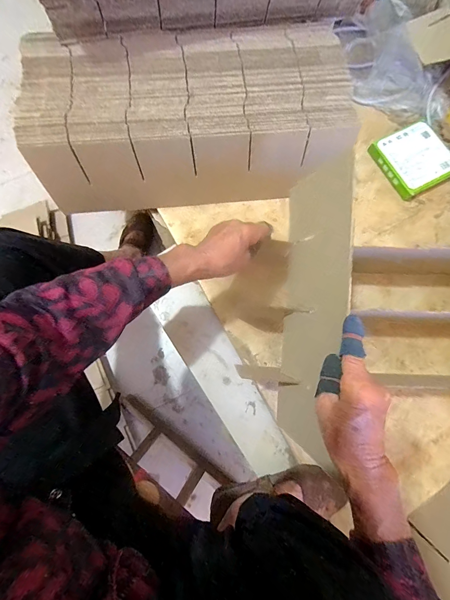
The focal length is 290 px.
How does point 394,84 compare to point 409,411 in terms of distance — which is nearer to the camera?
point 409,411

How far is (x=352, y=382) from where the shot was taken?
27.1 cm

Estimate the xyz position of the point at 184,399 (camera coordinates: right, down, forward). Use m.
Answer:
(-0.107, 0.262, 0.773)

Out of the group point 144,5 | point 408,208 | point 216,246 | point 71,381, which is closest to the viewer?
point 71,381

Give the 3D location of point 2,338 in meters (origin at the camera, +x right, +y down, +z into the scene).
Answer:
(-0.184, 0.032, 0.243)

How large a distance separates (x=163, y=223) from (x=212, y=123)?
0.223 meters

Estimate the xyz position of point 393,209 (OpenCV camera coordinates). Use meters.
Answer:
(0.359, -0.194, 0.628)

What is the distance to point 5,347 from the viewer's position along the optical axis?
0.792ft

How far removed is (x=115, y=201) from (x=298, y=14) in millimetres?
508

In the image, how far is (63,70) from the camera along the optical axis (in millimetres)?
533

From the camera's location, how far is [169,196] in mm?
601

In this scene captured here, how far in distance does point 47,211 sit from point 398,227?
0.935 meters

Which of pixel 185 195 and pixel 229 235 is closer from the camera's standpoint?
pixel 229 235

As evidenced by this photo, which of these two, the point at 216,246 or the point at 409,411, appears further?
the point at 409,411

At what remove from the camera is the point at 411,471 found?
1.639ft

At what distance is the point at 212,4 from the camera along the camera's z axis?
1.744 ft

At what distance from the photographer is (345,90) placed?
50.7 cm

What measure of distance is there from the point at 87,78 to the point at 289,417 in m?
0.705

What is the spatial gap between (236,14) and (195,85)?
0.581 feet

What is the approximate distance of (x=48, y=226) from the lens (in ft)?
2.784

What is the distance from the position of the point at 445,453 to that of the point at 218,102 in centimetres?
71.6

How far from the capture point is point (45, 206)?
87.9cm

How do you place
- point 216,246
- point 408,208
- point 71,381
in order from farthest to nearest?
point 408,208, point 216,246, point 71,381
